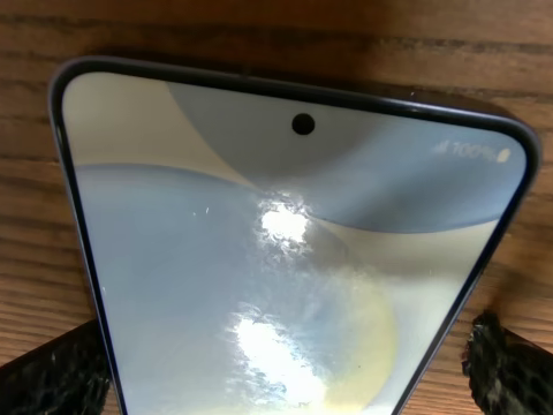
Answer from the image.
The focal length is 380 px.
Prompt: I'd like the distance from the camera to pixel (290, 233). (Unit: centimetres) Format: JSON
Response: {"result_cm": 7.4}

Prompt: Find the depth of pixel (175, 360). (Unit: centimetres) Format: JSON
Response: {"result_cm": 9.9}

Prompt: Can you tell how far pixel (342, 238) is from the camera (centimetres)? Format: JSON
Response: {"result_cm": 7.4}

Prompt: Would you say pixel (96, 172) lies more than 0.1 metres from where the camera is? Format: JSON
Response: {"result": false}

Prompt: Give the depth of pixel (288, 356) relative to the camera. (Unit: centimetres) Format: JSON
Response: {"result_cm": 9.6}

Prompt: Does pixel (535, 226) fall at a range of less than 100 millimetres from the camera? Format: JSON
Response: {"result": true}

